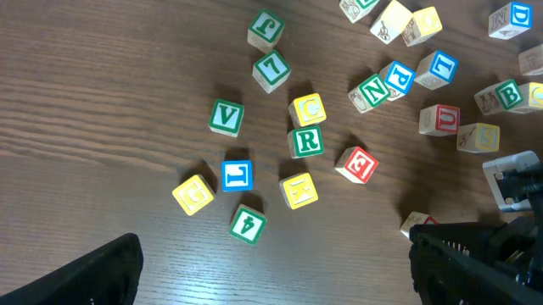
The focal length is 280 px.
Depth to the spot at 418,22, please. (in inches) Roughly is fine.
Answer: 12 in
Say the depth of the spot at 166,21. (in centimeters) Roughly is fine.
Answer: 31 cm
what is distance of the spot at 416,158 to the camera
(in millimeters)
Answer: 337 mm
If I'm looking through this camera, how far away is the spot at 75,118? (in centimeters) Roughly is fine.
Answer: 29 cm
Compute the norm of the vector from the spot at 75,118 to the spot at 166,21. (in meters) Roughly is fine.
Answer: 0.14 m
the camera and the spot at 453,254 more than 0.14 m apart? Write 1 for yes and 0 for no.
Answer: 0
